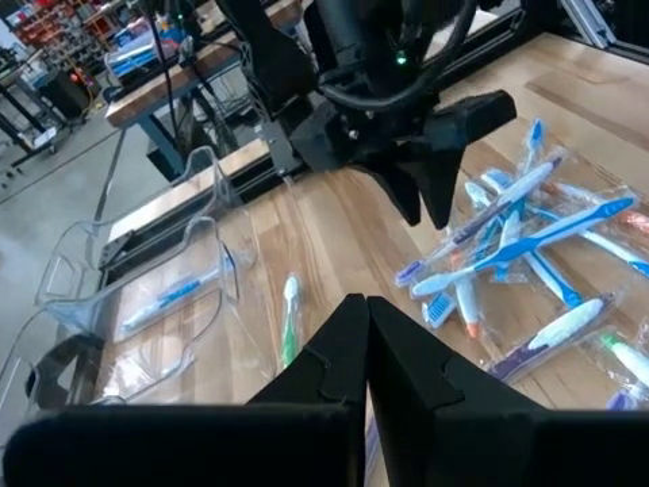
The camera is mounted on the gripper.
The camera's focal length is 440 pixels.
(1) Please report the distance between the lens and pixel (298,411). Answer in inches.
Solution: I'd estimate 1.4 in.
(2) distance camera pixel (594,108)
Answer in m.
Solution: Around 0.459 m.
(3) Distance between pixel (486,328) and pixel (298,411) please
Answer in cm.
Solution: Estimated: 34.1 cm.
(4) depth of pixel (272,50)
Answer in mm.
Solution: Around 531 mm.
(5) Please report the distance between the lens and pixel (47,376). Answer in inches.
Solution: 19.8 in, roughly.
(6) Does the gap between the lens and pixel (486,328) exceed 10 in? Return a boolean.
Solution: true
